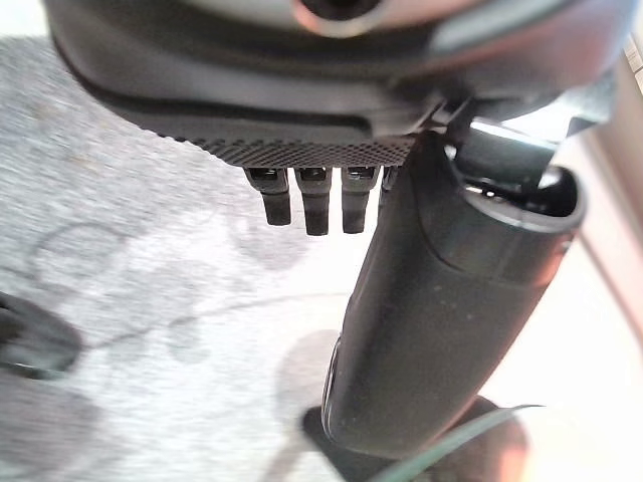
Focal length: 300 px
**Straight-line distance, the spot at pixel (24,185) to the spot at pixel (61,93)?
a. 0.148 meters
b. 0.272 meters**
a

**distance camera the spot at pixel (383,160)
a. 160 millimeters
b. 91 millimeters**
b

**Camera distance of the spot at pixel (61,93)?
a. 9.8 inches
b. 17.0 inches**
b

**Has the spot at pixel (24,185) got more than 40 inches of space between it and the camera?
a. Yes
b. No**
b

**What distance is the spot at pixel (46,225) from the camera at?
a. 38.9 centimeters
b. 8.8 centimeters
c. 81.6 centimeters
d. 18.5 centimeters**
a

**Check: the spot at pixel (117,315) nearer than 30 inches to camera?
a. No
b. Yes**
b

